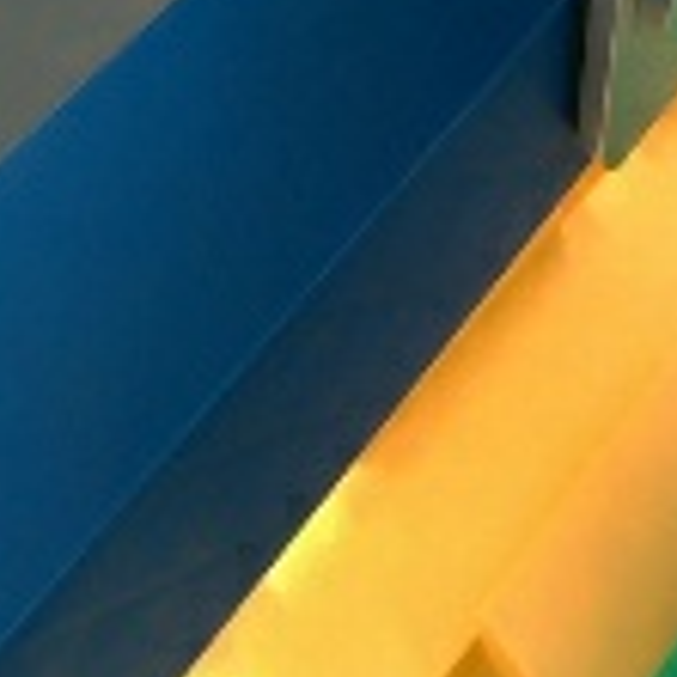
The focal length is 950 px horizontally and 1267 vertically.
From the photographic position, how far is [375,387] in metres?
0.14

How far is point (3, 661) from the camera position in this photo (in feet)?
0.35

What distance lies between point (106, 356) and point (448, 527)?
11.1 centimetres

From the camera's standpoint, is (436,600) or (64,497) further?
(436,600)

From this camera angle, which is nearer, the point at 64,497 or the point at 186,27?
the point at 64,497

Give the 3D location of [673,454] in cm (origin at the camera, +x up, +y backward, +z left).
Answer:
(-1.9, -19.8, -7.1)

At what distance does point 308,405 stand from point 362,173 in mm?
24

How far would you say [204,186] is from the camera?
4.87 inches

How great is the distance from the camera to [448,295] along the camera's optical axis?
14.4 centimetres

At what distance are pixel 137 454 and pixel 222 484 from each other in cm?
1.4

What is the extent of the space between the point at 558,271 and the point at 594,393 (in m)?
0.03

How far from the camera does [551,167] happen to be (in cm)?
14.9

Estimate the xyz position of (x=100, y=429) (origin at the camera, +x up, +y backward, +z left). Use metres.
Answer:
(-0.007, -0.112, 0.026)

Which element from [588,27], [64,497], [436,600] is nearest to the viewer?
[64,497]

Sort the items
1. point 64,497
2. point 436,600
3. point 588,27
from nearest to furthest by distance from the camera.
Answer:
point 64,497
point 588,27
point 436,600

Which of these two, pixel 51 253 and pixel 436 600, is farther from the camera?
pixel 436 600

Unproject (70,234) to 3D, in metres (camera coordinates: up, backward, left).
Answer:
(0.010, -0.123, 0.033)

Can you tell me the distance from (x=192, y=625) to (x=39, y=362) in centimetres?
3.4

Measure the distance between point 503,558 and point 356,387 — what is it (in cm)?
8.2

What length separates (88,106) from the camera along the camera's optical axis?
131mm

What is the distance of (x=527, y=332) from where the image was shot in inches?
8.83

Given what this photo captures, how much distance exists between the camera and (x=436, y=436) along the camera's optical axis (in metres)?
0.22

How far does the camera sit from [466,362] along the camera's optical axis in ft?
0.73
